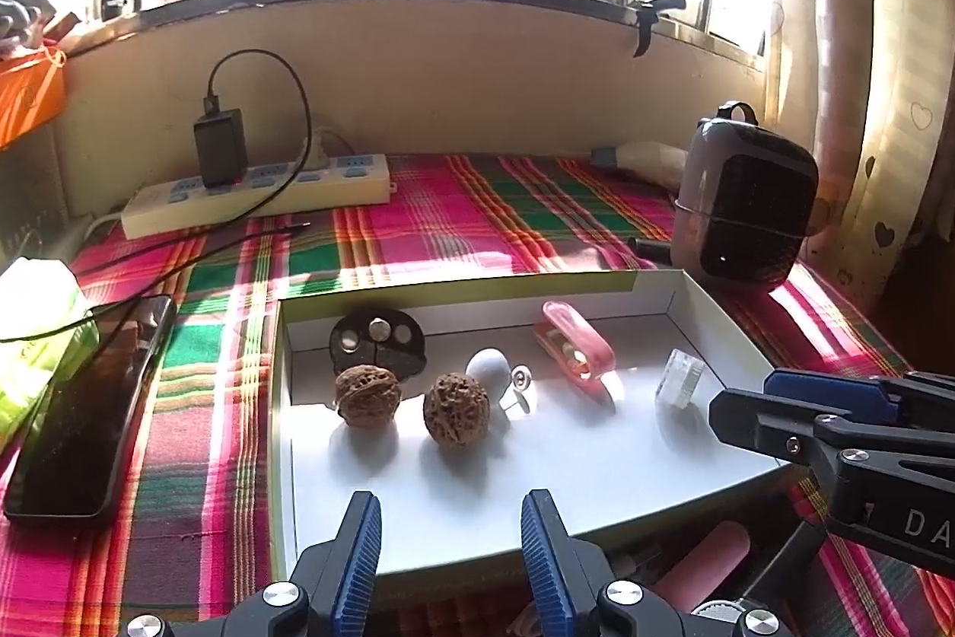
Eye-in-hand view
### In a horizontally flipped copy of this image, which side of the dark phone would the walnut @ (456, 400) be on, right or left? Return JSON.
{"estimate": "left"}

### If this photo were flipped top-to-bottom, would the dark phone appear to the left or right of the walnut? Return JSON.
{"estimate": "left"}

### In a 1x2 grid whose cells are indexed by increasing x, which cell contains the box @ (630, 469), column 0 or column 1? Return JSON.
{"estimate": "column 1"}

